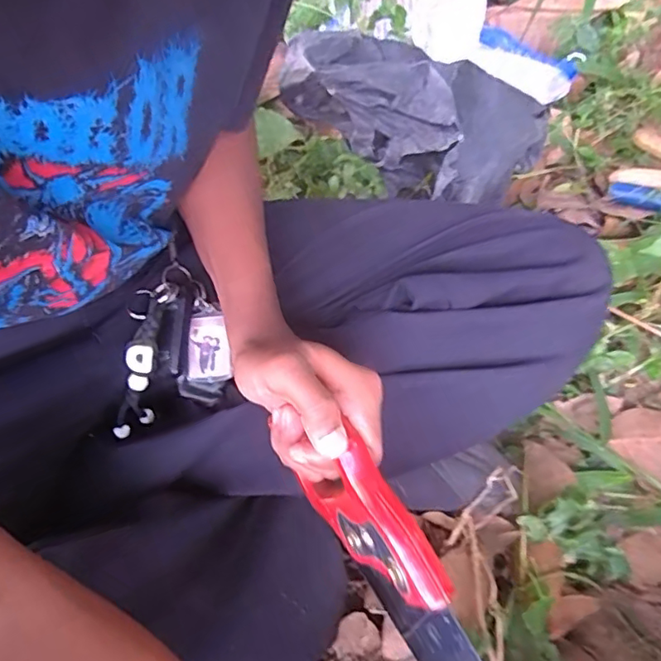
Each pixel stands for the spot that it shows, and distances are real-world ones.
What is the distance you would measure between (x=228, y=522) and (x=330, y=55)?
0.467 metres

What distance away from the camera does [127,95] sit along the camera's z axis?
0.245 metres

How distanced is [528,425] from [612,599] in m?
0.158

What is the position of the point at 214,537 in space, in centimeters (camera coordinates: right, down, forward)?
(-8.1, 14.4, 38.0)

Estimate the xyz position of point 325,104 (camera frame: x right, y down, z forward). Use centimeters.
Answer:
(-0.6, -26.1, 64.1)

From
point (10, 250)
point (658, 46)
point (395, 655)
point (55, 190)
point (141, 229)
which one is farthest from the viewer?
point (658, 46)

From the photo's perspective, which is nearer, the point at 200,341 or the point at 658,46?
the point at 200,341

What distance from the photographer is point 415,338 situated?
1.246 ft

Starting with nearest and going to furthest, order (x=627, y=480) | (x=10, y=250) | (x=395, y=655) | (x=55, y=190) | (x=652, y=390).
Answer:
(x=10, y=250) < (x=55, y=190) < (x=395, y=655) < (x=627, y=480) < (x=652, y=390)

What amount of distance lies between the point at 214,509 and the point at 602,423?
35.6 cm

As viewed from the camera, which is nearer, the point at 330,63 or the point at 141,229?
the point at 141,229

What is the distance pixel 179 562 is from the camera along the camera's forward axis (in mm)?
352

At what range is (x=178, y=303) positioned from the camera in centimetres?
41.3

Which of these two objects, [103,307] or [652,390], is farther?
[652,390]

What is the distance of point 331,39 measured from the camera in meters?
0.576

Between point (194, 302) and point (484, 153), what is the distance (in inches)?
12.59

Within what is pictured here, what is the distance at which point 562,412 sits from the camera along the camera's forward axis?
52.9cm

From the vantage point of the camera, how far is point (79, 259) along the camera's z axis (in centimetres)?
29.2

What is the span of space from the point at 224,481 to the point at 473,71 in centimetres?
47.0

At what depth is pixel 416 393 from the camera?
0.398m

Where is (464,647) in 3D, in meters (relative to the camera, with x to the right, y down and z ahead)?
(0.065, 0.154, 0.267)

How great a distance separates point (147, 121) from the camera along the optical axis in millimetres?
269

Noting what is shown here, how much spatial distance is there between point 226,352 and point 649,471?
37.5cm
